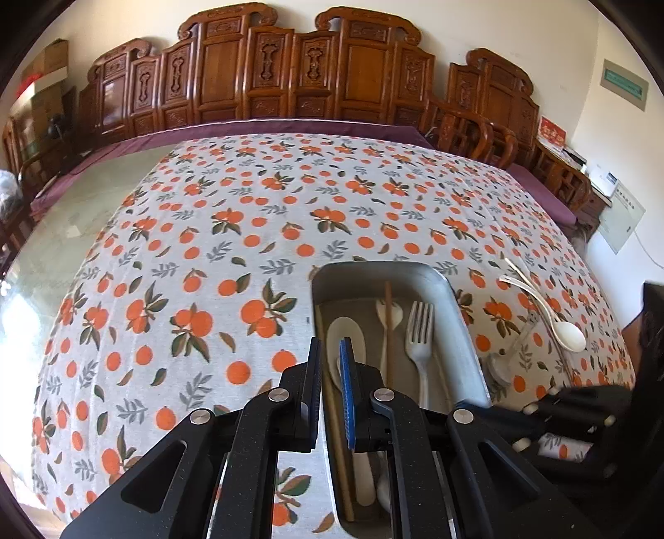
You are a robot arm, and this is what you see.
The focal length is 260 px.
What's the camera's distance to the white spoon located at [341, 329]?
[A] 99 millimetres
[B] 209 millimetres
[B]
Judge whether pixel [162, 142] lies more than 400 millimetres away from the camera.
[A] No
[B] Yes
[B]
Is pixel [288, 384] more remote from the camera than the chopstick located at [388, 315]?
[A] No
[B] Yes
[A]
Please give distance of the chopstick located at [388, 315] from pixel [516, 130].
[A] 1668 millimetres
[B] 2423 millimetres
[C] 3520 millimetres
[D] 1148 millimetres
[A]
What is the distance between the white fork located at [420, 344] and the metal tray located at [456, 315], measured point to point?
[A] 48 millimetres
[B] 26 millimetres
[C] 86 millimetres
[D] 154 millimetres
[A]
Could you check if the metal tray located at [456, 315] is closer to the camera than 500 millimetres?
[A] No
[B] Yes
[B]
